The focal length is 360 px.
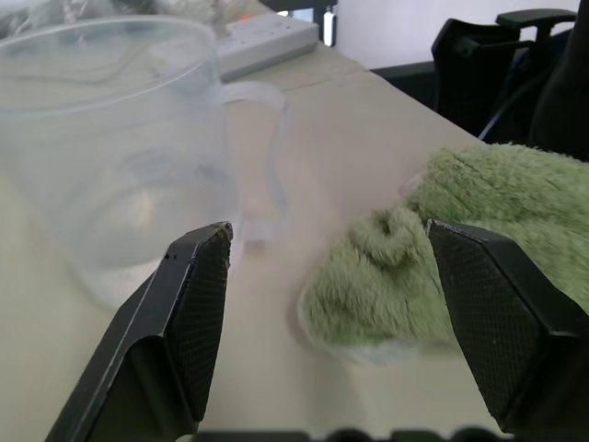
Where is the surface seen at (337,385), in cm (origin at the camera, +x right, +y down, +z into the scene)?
(1.8, 6.3, 13.9)

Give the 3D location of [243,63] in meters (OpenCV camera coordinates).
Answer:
(-0.048, -0.160, 0.368)

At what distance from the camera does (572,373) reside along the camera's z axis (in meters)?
0.06

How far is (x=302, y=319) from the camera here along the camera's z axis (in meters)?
0.15

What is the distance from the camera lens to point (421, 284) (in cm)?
13.4

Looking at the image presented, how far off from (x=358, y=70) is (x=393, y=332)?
338mm

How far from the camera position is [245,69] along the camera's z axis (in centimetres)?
37.0

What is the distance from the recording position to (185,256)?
0.240ft

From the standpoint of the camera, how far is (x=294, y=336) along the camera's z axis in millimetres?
153

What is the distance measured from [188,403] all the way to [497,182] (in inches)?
5.36

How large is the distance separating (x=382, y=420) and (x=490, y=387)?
6.8 cm

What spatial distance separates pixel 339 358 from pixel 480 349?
0.258ft

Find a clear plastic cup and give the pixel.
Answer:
(121, 148)

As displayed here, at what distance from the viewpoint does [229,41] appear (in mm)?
391

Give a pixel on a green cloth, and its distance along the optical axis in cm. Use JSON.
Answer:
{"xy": [517, 204], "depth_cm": 14.1}

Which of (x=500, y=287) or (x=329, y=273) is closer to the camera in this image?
(x=500, y=287)

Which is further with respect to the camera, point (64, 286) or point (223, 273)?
point (64, 286)

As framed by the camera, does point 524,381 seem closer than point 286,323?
Yes

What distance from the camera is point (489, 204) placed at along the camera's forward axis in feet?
0.47
